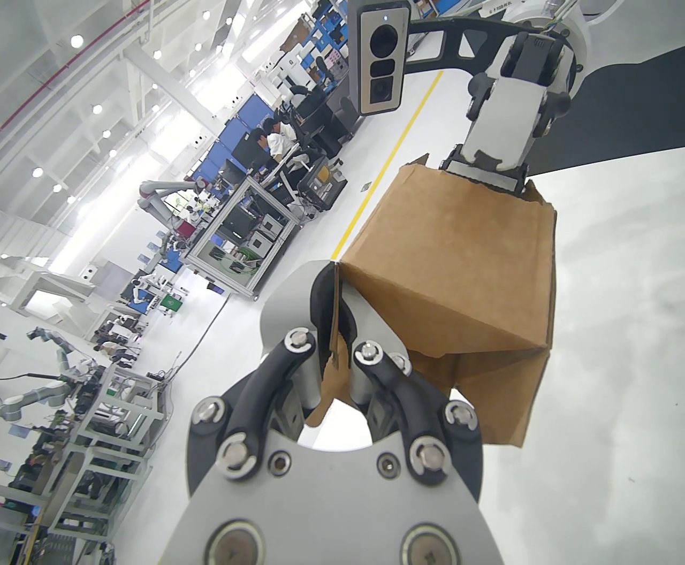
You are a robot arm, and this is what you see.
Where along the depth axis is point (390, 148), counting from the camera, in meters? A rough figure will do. It's 2.78 m away.
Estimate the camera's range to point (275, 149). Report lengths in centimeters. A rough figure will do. Around 332 cm.
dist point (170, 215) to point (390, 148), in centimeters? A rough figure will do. Close to 264 cm.
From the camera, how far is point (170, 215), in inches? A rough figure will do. About 116 in from the camera.
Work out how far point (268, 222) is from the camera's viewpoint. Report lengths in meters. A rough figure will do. 3.13 m.
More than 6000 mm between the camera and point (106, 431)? nope
